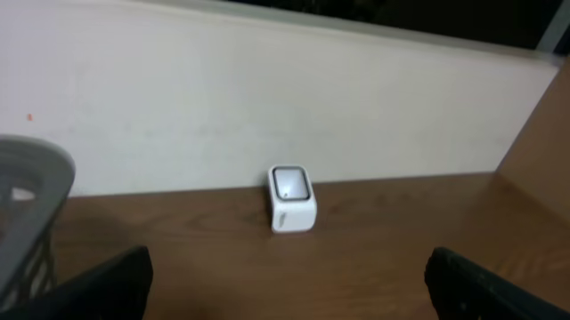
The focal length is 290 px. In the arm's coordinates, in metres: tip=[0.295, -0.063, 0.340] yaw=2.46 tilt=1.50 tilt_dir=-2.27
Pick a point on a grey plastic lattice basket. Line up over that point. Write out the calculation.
Grey plastic lattice basket: at (36, 164)
Spot straight below the gripper: below the image
Gap right in the image ≈ -0.182 m
Gap up in the image ≈ 0.123 m
Image right, in the arm's axes = (cos(yaw), sin(yaw)) = (cos(2.46), sin(2.46)) = (-0.777, 0.630)
Image up, in the arm's axes = (-sin(yaw), cos(yaw)) = (-0.630, -0.777)
Move = gap right · image right + gap up · image up = -0.182 · (-0.777, 0.630) + 0.123 · (-0.630, -0.777) = (0.064, -0.210) m
New position = tip + move = (0.295, -0.063) + (0.064, -0.210) = (0.359, -0.273) m
Length of the move = √(0.064² + (-0.210)²) = 0.220 m
Already lined up (within 0.02 m)? 0.220 ≥ 0.02, so no
